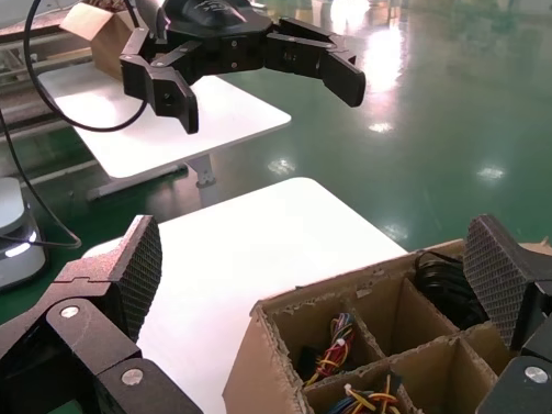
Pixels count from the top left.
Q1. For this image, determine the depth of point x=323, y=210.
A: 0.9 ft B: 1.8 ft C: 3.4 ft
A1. C

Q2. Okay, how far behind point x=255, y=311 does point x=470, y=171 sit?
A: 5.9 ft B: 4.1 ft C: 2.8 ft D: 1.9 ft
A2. A

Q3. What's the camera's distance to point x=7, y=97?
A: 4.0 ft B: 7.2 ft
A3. B

